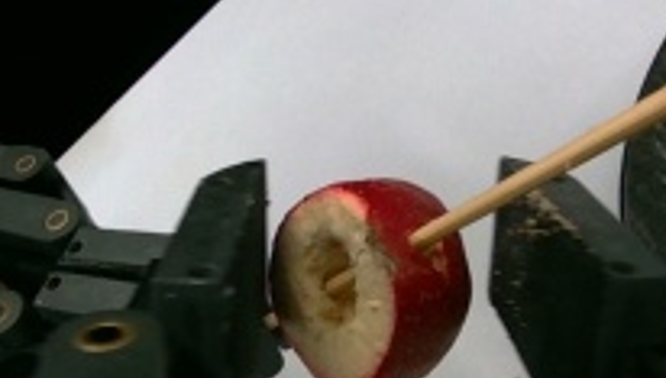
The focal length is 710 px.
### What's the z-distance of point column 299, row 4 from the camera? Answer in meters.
0.377 m

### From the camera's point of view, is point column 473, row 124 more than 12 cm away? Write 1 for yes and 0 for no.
1

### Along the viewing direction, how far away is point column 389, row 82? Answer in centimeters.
28.2 cm

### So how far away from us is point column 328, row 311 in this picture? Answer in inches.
3.8 in

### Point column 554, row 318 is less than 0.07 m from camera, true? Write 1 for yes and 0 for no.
0

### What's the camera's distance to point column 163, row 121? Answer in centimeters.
40.1 cm

